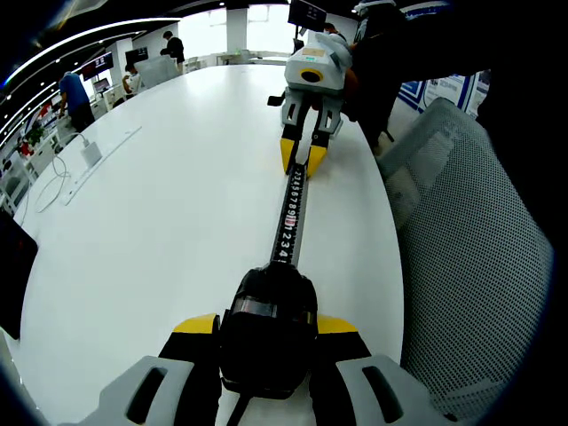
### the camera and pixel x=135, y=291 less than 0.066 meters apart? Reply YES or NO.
NO

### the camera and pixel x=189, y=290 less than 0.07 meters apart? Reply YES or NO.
NO

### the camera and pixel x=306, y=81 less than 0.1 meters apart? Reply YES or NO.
NO

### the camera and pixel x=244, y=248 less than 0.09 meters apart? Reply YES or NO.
NO

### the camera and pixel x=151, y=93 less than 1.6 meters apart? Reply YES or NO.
YES

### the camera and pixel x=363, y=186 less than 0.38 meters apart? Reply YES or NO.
YES

